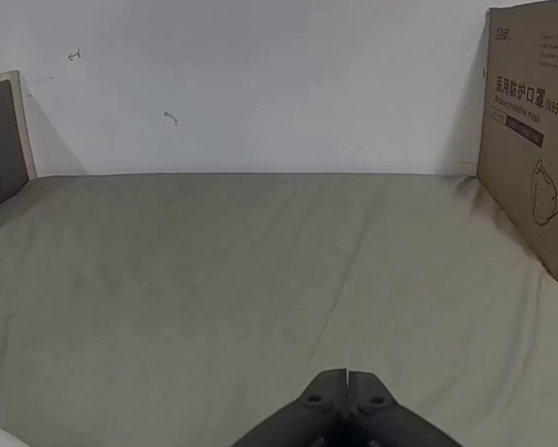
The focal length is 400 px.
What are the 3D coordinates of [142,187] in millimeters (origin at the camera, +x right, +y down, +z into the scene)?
(-390, -99, 1106)

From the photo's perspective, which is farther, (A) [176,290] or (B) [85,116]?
(B) [85,116]

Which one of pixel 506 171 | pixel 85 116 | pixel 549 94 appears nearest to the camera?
pixel 549 94

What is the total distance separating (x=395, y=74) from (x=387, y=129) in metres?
0.161

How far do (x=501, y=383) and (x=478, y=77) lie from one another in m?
0.891

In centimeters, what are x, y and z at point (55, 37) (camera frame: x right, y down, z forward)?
(-75.1, -58.3, 110.4)

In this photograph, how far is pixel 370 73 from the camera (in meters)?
1.034

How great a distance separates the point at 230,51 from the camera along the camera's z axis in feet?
3.487

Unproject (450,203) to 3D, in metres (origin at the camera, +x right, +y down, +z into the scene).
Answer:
(0.413, -0.047, 0.906)

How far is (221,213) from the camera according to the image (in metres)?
0.915

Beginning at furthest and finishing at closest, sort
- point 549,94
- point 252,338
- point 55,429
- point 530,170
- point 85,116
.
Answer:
point 85,116 > point 530,170 > point 549,94 > point 252,338 > point 55,429

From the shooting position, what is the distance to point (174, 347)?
518 mm

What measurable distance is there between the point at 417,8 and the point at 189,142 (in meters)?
0.768

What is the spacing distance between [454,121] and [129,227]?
0.910 m

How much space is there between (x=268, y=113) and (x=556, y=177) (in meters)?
0.784

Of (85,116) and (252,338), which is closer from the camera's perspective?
(252,338)

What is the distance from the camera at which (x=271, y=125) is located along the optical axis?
1.141 meters

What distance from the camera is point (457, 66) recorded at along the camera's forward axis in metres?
0.983

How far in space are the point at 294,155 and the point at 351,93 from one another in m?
0.245

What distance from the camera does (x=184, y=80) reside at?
111.5cm

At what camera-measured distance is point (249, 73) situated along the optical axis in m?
1.083

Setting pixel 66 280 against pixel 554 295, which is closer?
pixel 554 295

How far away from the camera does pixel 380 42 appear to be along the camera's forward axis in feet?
3.253
